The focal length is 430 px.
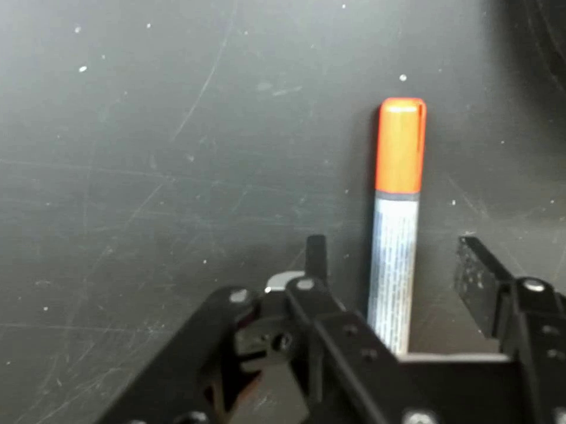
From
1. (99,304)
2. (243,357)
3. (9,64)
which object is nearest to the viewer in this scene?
(243,357)

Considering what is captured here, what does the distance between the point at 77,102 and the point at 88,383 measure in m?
0.118

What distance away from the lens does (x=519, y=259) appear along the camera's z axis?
0.201m

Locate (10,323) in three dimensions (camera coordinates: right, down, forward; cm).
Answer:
(-10.9, 4.5, 18.4)

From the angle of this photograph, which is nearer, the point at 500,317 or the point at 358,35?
the point at 500,317

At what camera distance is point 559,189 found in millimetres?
194

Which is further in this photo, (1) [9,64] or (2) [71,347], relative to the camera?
(2) [71,347]

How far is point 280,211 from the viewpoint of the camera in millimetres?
183

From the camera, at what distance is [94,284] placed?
18.3 centimetres

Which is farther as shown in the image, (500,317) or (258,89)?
(258,89)

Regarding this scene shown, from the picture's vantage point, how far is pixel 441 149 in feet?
0.603

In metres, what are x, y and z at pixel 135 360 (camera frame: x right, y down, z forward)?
(-0.063, 0.065, 0.193)

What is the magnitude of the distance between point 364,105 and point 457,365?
0.375ft

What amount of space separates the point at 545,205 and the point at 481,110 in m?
0.058

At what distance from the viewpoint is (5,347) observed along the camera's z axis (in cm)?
18.6

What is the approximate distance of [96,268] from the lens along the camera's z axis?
0.182 meters

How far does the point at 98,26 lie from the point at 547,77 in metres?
0.182

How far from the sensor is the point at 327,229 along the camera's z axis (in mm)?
188

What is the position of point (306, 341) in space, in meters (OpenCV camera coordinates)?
(0.006, 0.033, 0.110)

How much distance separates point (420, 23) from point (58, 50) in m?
0.136

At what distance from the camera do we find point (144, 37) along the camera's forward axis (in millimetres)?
162

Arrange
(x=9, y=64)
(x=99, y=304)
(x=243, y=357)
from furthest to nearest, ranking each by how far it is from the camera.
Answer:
(x=99, y=304)
(x=9, y=64)
(x=243, y=357)

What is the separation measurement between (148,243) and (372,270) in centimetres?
9.5
